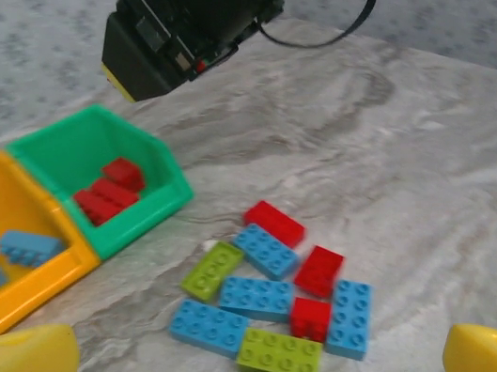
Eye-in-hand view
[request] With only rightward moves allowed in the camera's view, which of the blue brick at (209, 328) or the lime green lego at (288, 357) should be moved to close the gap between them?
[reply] the blue brick
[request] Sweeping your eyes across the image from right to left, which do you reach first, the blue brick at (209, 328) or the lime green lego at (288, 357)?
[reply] the lime green lego
